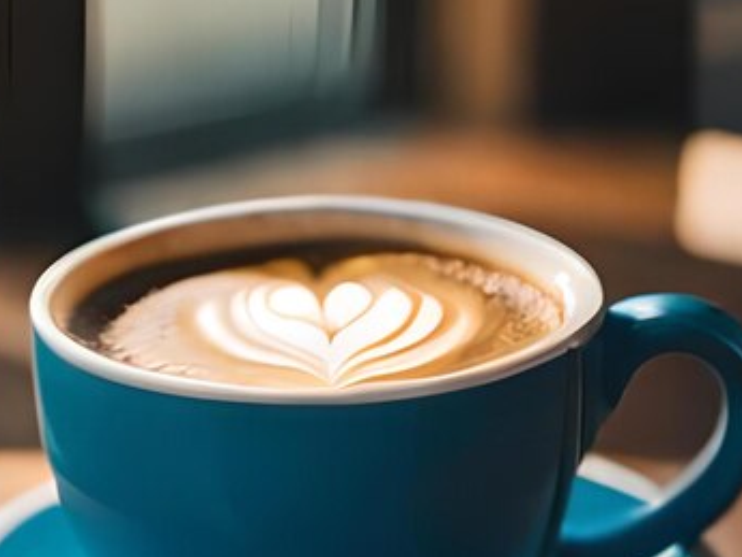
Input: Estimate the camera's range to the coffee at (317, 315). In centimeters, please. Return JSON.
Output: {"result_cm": 56.5}
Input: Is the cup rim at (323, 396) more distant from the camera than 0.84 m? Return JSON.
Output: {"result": false}
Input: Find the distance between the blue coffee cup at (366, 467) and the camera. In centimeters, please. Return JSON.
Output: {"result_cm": 49.8}
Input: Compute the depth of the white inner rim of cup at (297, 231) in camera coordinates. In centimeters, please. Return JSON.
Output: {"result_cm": 59.0}
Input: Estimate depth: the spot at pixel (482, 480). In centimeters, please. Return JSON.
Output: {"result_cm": 50.9}
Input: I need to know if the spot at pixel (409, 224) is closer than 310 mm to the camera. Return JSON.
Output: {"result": false}
